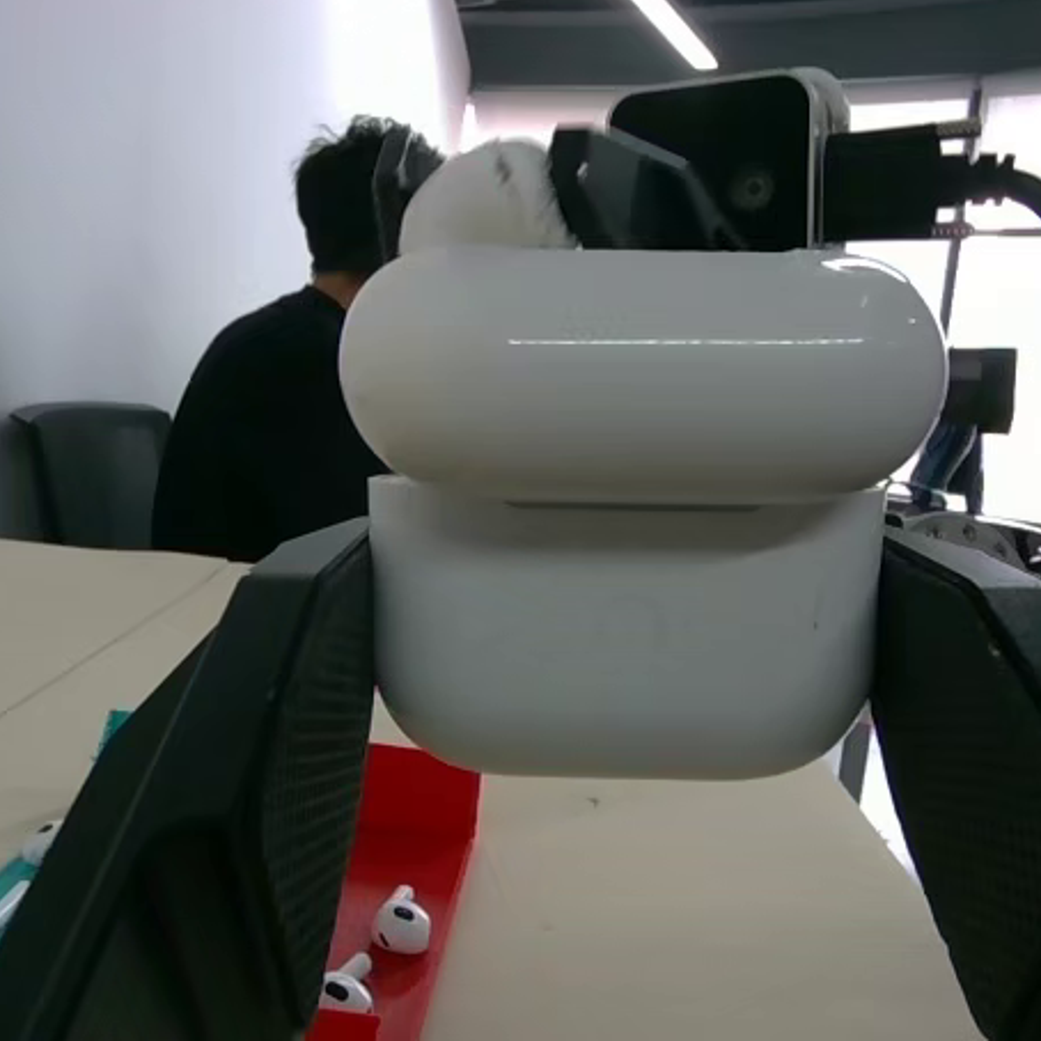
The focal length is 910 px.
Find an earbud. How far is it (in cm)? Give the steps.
Position in the image: (402, 925)
Opposite edges: (398, 953), (408, 885)
Size in the image = sqrt((408 - 398)**2 + (953 - 885)**2) = 69 px
True size ~ 2.3 cm
Distance from the camera = focal length * true size / size in the image = 910 * 2.3 / 69 = 30.3 cm
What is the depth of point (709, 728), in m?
0.09
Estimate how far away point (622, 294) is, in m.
0.07
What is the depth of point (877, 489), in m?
0.09
